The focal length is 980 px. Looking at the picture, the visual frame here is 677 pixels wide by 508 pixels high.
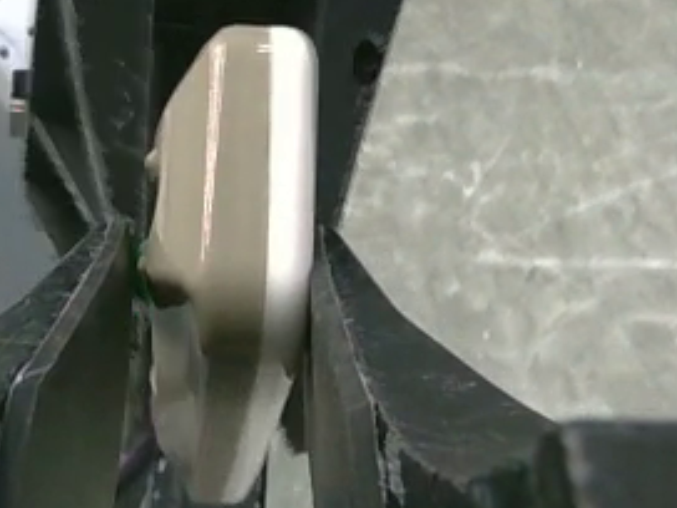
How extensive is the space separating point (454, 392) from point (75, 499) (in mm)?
38

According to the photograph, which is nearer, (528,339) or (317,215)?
(317,215)

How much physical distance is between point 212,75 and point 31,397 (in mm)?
61

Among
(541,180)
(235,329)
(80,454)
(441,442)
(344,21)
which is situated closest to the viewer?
(441,442)

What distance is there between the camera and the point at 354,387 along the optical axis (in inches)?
3.49

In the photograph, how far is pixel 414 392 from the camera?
86 millimetres

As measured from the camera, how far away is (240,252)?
0.123 metres

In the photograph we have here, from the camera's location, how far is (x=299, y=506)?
48.7cm

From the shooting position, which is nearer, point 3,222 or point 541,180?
point 541,180

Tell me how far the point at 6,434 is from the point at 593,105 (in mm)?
519

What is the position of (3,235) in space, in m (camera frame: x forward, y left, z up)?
(0.709, 0.248, 0.013)

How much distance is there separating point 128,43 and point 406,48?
0.483 m

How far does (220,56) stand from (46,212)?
0.389ft

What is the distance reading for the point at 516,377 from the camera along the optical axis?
481 mm

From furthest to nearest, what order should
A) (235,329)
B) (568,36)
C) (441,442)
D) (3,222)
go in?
(3,222) > (568,36) > (235,329) > (441,442)

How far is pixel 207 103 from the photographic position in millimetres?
130

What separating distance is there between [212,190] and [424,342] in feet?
0.130

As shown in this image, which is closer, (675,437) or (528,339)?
(675,437)

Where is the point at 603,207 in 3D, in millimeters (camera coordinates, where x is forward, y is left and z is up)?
(516, -135, 25)

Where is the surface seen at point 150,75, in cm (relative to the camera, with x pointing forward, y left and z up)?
(19.0, 3.7, 3.5)

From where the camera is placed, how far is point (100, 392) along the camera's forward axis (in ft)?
0.353

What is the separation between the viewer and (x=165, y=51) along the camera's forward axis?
0.211 meters

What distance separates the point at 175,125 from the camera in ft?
0.442
